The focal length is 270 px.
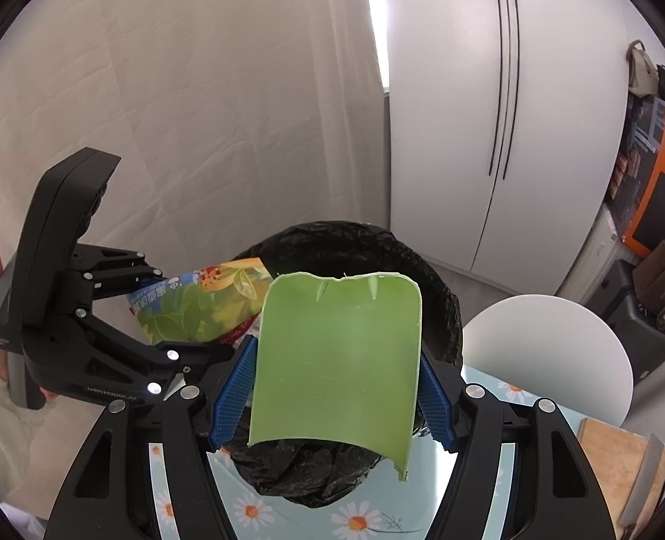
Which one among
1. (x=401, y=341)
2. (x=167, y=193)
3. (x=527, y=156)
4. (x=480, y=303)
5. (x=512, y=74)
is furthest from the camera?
(x=480, y=303)

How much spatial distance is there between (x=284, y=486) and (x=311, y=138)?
30.84 inches

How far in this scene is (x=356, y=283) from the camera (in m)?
0.106

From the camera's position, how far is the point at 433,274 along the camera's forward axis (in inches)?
9.12

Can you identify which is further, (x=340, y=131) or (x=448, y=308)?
(x=340, y=131)

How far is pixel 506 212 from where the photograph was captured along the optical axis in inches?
38.42

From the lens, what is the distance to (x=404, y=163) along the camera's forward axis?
1146 mm

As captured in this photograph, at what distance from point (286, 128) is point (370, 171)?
1.755 ft

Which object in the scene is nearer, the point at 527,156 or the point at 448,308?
the point at 448,308

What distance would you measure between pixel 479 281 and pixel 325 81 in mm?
1225

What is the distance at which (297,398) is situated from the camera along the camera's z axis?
9.8 centimetres

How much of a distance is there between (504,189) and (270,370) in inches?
45.82

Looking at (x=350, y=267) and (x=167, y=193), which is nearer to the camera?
(x=350, y=267)

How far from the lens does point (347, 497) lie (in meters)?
0.236

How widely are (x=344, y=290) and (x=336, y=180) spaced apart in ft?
2.758

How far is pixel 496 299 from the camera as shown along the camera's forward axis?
1246mm

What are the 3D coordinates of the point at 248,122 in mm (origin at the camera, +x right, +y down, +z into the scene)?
(-191, -338, 527)

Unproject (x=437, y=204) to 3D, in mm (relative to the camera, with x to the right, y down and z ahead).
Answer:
(500, -309, 1188)

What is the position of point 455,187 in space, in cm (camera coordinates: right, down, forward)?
(54.5, -36.8, 106.9)

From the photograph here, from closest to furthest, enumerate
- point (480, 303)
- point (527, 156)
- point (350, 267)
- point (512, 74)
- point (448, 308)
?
point (448, 308)
point (350, 267)
point (512, 74)
point (527, 156)
point (480, 303)

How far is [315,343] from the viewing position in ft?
0.347

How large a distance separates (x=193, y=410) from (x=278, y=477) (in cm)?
9.2

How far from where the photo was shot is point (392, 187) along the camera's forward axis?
4.187ft
